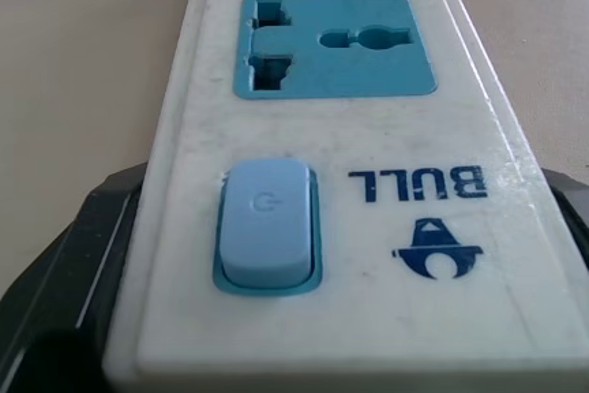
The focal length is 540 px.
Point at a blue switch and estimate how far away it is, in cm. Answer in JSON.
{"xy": [267, 229], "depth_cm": 6.5}
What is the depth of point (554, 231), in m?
0.07
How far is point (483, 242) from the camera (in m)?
0.07
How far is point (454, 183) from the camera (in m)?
0.07
